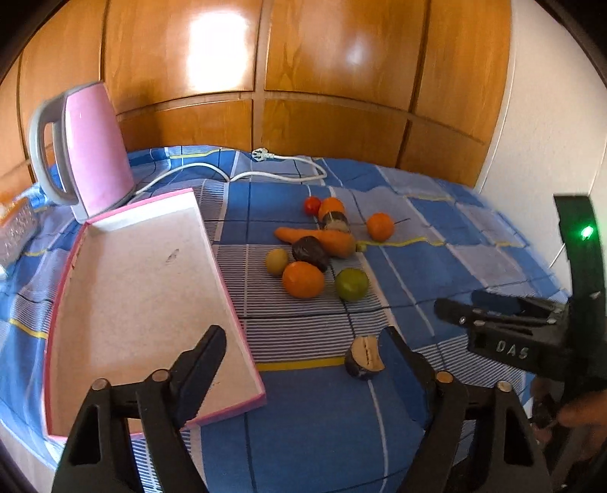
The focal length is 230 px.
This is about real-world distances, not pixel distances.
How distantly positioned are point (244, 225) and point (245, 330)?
0.155m

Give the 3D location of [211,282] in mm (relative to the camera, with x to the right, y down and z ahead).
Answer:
(-87, 18, 214)

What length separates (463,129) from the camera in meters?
0.488

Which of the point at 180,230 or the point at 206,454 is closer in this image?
the point at 206,454

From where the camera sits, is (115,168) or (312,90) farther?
(312,90)

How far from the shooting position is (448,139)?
0.514 m

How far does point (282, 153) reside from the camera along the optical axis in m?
0.500

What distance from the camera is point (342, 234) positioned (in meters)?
0.260

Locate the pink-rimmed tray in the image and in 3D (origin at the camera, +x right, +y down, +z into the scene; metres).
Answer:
(144, 272), at (-0.170, 0.010, 0.211)

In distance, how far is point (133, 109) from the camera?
13.16 inches

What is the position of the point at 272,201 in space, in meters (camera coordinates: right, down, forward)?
(-0.043, -0.093, 0.339)

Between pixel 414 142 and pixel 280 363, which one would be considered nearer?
pixel 280 363

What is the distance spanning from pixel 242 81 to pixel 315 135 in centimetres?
21.2

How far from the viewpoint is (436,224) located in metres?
0.364

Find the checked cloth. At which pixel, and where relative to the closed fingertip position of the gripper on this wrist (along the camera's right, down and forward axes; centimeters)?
(323, 428), offset (1.5, 7.9, 0.1)

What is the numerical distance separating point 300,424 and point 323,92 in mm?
564

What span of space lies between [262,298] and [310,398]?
0.100 metres

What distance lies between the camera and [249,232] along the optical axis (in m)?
0.286

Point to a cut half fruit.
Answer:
(364, 358)

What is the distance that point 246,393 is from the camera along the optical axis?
142 mm
